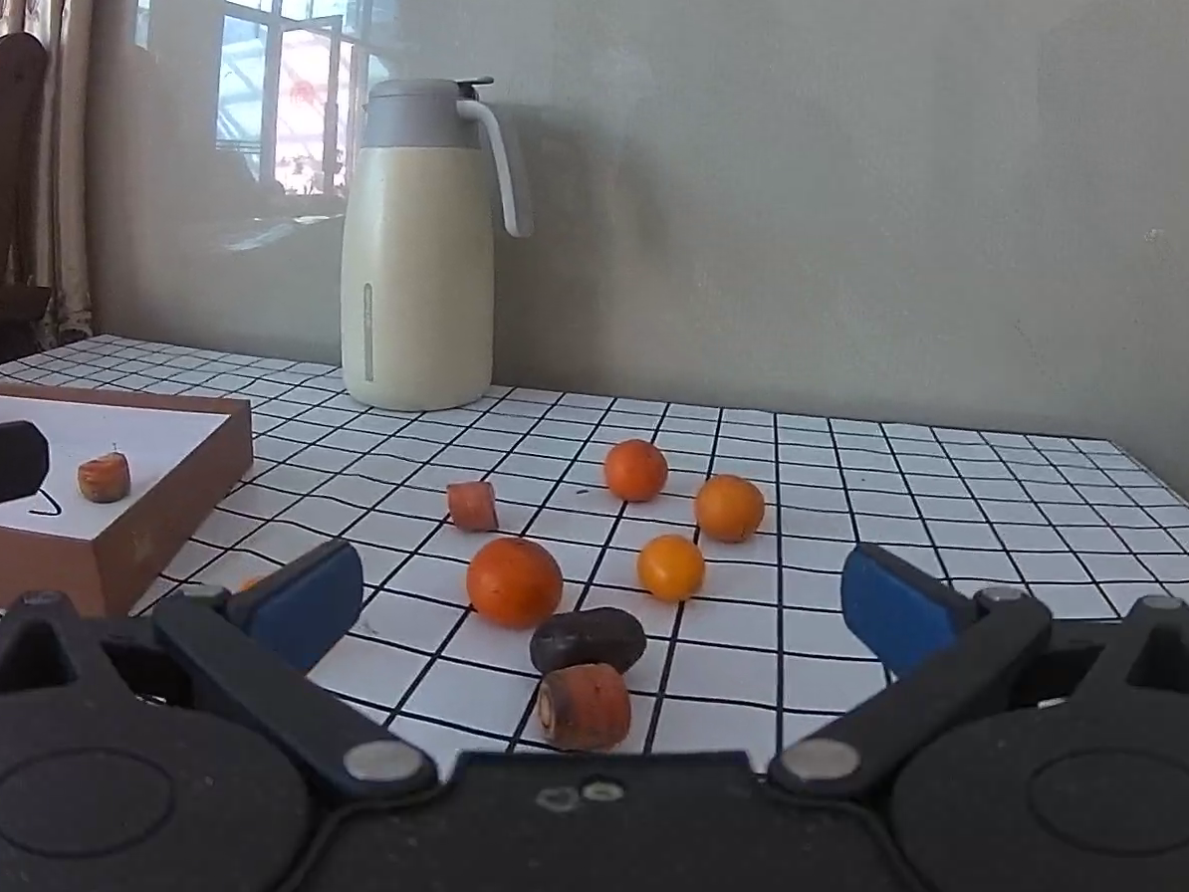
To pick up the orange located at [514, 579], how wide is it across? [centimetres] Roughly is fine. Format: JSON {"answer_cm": 4}
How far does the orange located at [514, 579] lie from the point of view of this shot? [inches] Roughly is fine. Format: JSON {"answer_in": 12}
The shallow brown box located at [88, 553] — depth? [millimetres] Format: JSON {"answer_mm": 258}
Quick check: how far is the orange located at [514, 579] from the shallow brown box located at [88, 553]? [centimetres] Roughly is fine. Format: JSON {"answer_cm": 19}
